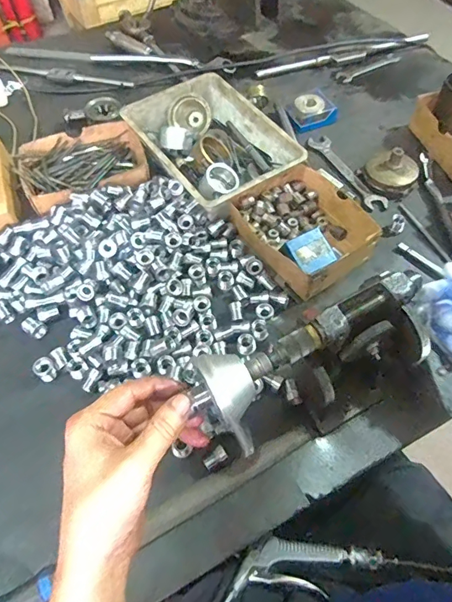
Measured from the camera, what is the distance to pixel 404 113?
0.74 metres

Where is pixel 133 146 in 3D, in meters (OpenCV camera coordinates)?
(-0.146, -0.245, 0.680)

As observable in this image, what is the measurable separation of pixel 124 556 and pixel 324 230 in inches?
17.86

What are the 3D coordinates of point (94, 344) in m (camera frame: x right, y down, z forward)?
(-0.144, 0.046, 0.489)

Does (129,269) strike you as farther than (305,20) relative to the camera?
No

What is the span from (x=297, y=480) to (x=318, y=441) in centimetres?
4.4

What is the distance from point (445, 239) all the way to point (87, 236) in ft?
1.56

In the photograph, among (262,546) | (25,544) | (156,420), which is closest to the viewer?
(156,420)

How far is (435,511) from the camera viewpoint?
0.55 meters

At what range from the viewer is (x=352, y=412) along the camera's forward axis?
1.545 ft

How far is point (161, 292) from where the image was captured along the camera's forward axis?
0.54m

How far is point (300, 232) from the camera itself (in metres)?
0.59

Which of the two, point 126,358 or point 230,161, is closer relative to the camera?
point 126,358

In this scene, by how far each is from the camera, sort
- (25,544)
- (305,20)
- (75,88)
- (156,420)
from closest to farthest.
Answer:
(156,420), (25,544), (75,88), (305,20)

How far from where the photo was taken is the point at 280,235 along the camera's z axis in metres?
0.59

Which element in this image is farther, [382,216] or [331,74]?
[331,74]

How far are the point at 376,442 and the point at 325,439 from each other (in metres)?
0.05

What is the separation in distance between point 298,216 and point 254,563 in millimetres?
425

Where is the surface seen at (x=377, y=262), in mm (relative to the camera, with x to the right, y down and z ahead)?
(201, -53, 584)

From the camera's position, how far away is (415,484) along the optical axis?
55.5 cm

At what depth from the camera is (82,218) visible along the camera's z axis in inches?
22.24

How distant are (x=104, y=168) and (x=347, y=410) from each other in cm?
46.2

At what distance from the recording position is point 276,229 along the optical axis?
58.7 cm
